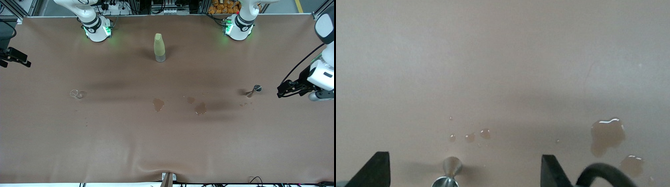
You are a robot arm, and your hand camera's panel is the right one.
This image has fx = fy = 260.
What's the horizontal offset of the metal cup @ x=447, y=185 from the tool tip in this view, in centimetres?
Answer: left: 5.1
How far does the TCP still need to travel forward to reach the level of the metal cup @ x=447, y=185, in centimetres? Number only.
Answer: 27.8
